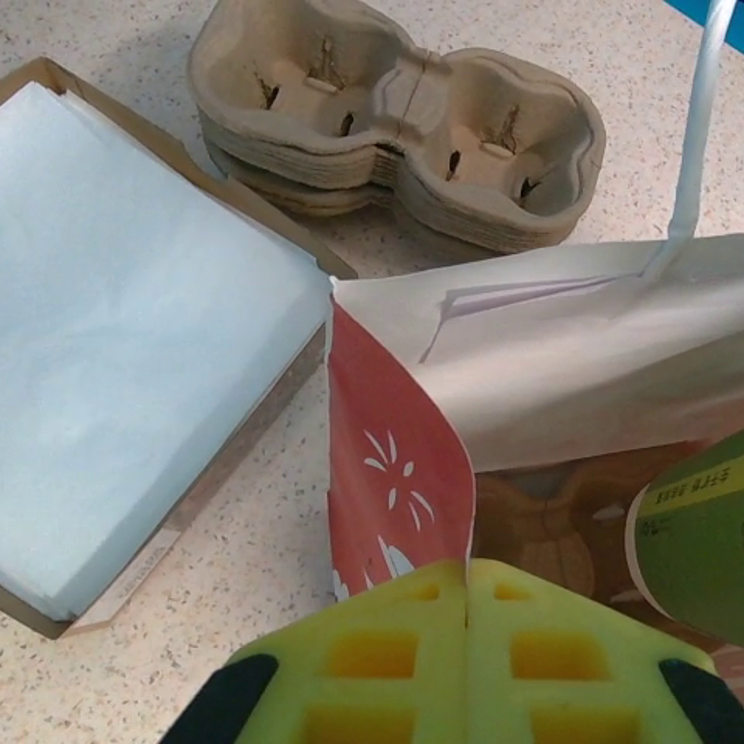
Decreasing the gripper's distance from the brown box located at 44,70 requires a lateral move to the left.
If the brown box located at 44,70 were picked up and set down at the brown cup carrier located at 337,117, it would have traveled across the image to the right.
Gripper direction (vertical, image) to get away from the brown cup carrier: down.
